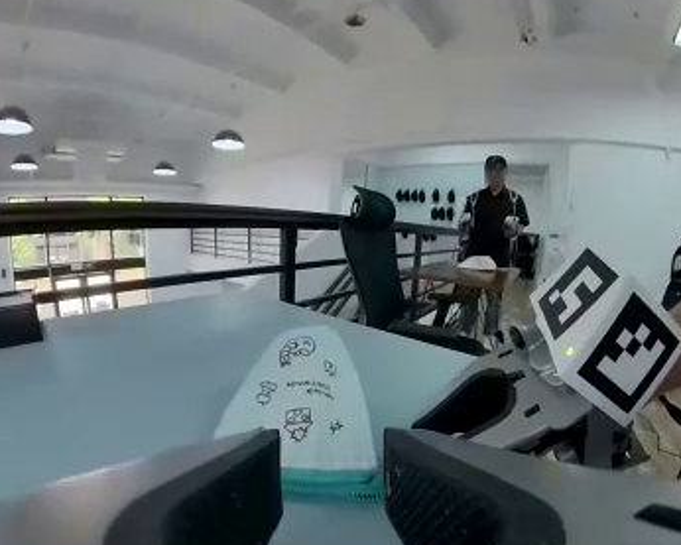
Depth-wise, which is further back, the point at x=134, y=317 or the point at x=209, y=46?
a. the point at x=209, y=46 b. the point at x=134, y=317
a. the point at x=209, y=46
Depth-wise, which is further back, the point at x=89, y=237 or the point at x=406, y=518?
a. the point at x=406, y=518 b. the point at x=89, y=237
b. the point at x=89, y=237
Depth-wise, which is further back, the point at x=394, y=394 or the point at x=451, y=270?
a. the point at x=451, y=270 b. the point at x=394, y=394
a. the point at x=451, y=270
How far from the point at x=394, y=394 is the point at x=451, y=270?
a. 1.761 m b. 0.770 m c. 1.165 m
a. 1.761 m
